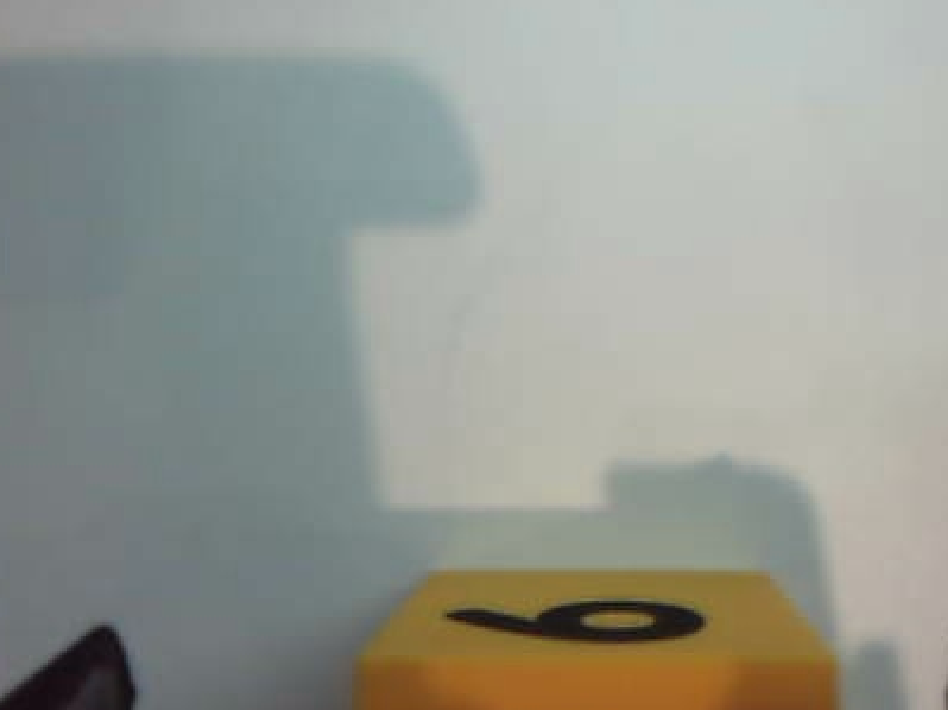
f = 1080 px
1. How far forward is the block at column 694, row 675, measured from the fingertips along where the gripper points? [cm] Round it. Leave out the unit.
1
2. Figure out whether the block at column 694, row 675 lies left or right of the hand.
right
